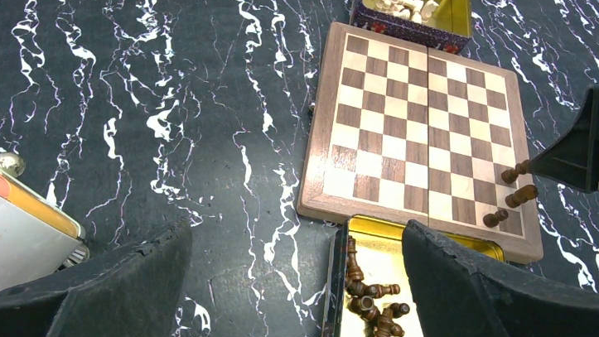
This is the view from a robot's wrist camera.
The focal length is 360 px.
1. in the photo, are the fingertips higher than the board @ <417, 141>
No.
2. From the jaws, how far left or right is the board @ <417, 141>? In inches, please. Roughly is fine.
6 inches right.
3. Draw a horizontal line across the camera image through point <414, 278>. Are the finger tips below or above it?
Above.
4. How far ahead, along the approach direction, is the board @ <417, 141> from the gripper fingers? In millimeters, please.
239 millimeters.
